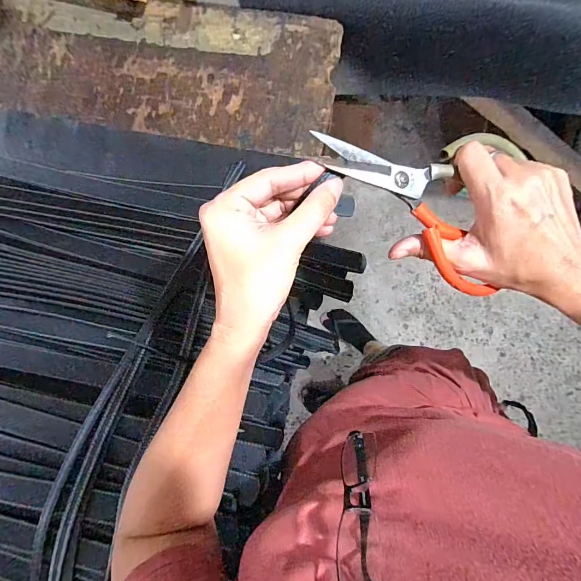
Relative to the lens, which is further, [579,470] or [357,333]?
[357,333]

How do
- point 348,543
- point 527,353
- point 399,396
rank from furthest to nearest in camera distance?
point 527,353 → point 399,396 → point 348,543

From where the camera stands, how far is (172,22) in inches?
24.38

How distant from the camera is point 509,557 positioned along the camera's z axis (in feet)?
0.61

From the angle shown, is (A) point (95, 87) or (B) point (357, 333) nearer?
(A) point (95, 87)

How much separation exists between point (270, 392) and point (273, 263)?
26.8cm

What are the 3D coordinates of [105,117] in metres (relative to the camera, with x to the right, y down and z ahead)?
(-0.313, -0.291, 0.618)

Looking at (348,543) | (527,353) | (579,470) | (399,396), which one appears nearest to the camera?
(579,470)

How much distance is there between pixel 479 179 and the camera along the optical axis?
0.26m

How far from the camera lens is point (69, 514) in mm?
368

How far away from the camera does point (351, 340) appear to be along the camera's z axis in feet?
4.25

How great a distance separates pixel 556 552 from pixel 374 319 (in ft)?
3.75

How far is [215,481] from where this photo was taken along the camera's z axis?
29.2cm

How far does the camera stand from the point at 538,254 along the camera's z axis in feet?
0.84

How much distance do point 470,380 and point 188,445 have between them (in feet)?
1.11

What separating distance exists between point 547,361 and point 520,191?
126.9 cm

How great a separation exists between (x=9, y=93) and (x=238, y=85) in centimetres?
41.7

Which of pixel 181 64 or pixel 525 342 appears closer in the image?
pixel 181 64

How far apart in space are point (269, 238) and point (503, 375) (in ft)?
4.36

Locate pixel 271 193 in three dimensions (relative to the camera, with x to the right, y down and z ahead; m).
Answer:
(-0.013, -0.064, 0.241)

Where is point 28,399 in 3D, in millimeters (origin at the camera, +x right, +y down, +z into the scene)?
(-330, 138, 442)

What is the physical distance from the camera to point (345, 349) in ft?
4.27

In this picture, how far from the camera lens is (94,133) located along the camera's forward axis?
618 millimetres
